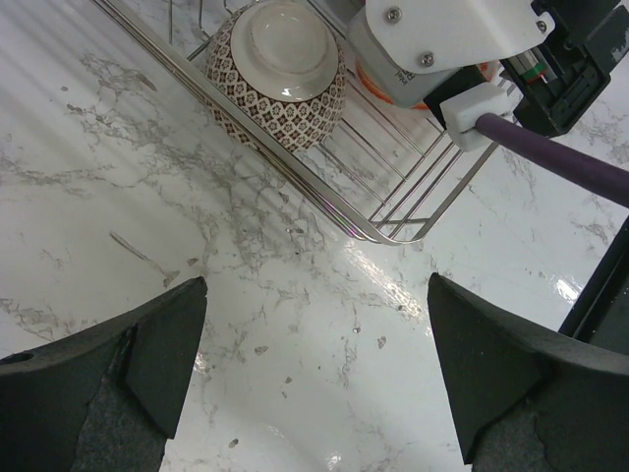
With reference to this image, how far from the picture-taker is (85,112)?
30.2 centimetres

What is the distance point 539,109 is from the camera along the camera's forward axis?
0.590ft

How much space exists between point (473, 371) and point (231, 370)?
23.9 centimetres

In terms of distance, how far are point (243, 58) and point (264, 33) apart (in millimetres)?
21

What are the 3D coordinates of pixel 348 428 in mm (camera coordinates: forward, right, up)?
(320, 24, -159)

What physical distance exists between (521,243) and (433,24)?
302 mm

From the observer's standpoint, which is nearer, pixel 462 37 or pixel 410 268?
pixel 462 37

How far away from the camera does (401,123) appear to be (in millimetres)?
363

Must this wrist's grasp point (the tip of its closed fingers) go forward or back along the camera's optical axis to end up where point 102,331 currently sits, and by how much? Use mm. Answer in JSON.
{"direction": "back", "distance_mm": 57}

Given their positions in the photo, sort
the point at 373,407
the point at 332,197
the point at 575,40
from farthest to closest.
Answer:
the point at 373,407 > the point at 332,197 > the point at 575,40

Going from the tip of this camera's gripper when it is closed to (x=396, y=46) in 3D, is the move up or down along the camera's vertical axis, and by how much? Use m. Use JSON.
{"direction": "up", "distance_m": 0.090}

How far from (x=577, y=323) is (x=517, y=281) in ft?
0.265

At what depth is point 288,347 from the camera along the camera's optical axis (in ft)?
1.038

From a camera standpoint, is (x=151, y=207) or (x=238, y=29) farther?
(x=151, y=207)

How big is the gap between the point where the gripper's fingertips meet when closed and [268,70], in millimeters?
168

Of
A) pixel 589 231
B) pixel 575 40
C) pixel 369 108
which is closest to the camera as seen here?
pixel 575 40

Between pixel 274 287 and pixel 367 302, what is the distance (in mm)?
82

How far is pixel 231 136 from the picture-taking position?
0.323 m

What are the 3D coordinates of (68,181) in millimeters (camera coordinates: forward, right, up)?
(293, -194, 43)

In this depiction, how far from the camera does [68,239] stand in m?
0.289

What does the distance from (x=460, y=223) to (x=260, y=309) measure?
0.202 metres

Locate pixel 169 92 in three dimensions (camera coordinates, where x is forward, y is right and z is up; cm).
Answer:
(31.8, -12.5, 12.0)

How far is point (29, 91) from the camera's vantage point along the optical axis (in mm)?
295

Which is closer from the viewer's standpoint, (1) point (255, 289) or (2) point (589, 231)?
(1) point (255, 289)

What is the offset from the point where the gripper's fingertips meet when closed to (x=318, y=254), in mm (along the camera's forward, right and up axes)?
(182, 1, 4)

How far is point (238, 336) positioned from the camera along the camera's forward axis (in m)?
0.308

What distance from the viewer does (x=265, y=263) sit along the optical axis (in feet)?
1.050
